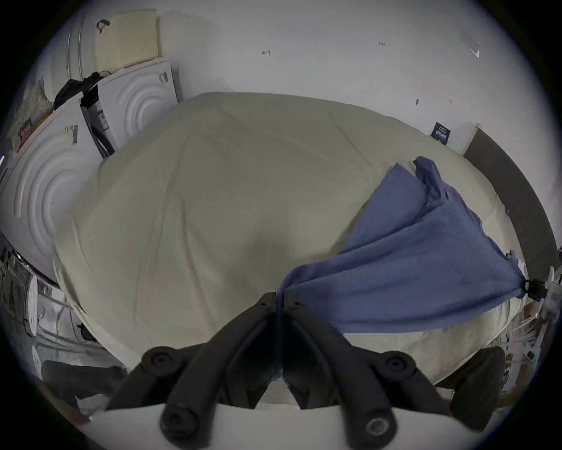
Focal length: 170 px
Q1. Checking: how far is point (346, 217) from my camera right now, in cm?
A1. 23.1 cm

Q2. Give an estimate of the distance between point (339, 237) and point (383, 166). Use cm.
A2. 24.9 cm

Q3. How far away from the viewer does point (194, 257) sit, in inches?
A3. 7.3 in

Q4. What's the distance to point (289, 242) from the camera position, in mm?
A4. 205 mm

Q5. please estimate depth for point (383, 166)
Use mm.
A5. 326 mm

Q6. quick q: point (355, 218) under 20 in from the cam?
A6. yep

